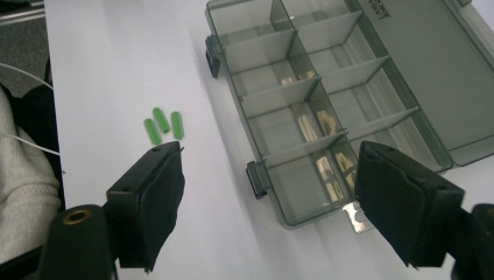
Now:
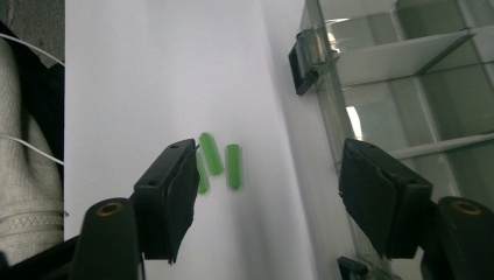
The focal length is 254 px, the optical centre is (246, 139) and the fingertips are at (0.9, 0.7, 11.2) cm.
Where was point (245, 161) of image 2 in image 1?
[184, 121]
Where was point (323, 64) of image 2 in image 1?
[220, 54]
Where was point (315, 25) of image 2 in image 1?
[212, 32]
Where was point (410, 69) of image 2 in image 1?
[280, 55]
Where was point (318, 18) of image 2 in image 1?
[213, 29]
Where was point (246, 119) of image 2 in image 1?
[182, 96]
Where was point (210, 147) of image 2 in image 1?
[160, 116]
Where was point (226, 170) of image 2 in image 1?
[172, 128]
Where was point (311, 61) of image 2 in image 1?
[214, 53]
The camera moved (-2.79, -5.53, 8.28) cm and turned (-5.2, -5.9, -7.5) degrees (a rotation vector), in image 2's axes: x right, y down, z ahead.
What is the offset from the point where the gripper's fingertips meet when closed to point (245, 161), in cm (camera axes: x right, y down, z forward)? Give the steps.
In image 1: (184, 121)
Lens distortion: small
Corrected for the turn = (184, 121) rotated by (5.2, 5.9, 7.5) degrees = (215, 92)
Parallax in y = 92 - 161 = -69 px
Pixels from centre = 92 - 139 = -47 px
Depth = (focal length * move down - pixels from centre * move ahead) / parallax = (254 * (-5.53) - (-47) * 8.28) / (-69) = (-1404.62 - (-389.16)) / (-69) = -1015.46 / (-69) = 14.7 cm
Right of the camera = (x - centre x) * depth / focal length = (245 - 246) * 14.7 / 254 = -0.1 cm
Down from the camera = (y - centre y) * depth / focal length = (161 - 139) * 14.7 / 254 = 1.3 cm
Offset = (right, down, depth) - fingertips = (-0.1, 1.3, 14.7) - (0.9, 0.7, 11.2) = (-1.0, 0.6, 3.5) cm
Would the fingertips close on that exact spot? no
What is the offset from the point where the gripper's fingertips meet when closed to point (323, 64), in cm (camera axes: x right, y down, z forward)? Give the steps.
In image 1: (220, 54)
Lens distortion: small
Corrected for the turn = (220, 54) rotated by (5.2, 5.9, 7.5) degrees = (259, 27)
Parallax in x = 259 - 323 = -64 px
Pixels from centre = 259 - 246 = 13 px
Depth = (focal length * move right - pixels from centre * move ahead) / parallax = (254 * (-2.79) - 13 * 8.28) / (-64) = (-708.66 - 107.64) / (-64) = -816.3 / (-64) = 12.8 cm
Right of the camera = (x - centre x) * depth / focal length = (323 - 246) * 12.8 / 254 = 3.9 cm
Down from the camera = (y - centre y) * depth / focal length = (64 - 139) * 12.8 / 254 = -3.8 cm
Offset = (right, down, depth) - fingertips = (3.9, -3.8, 12.8) - (0.9, 0.7, 11.2) = (3.0, -4.5, 1.6) cm
Would the fingertips close on that exact spot? no
